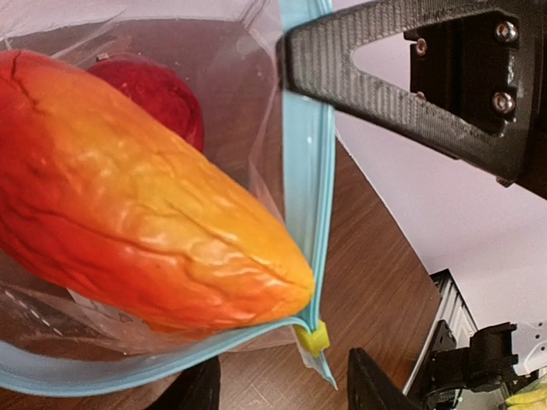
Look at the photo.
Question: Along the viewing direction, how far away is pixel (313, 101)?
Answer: 64 mm.

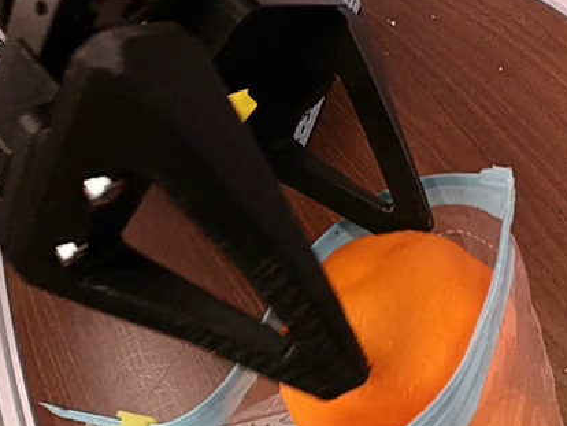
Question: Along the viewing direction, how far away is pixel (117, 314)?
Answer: 92 mm.

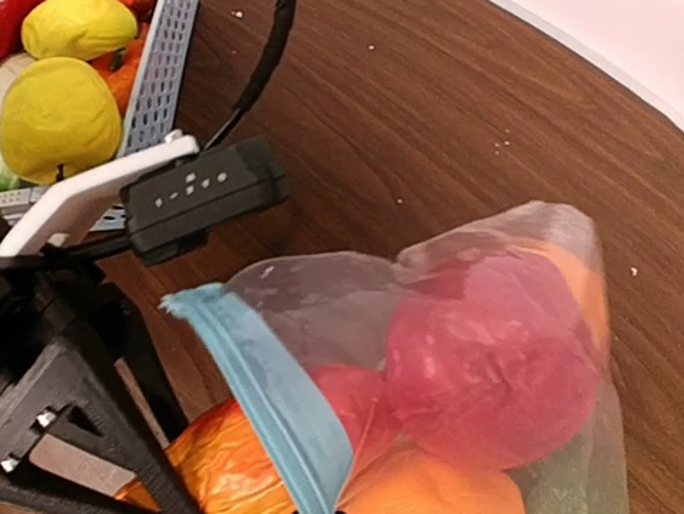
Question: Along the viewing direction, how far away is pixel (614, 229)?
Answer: 325 mm.

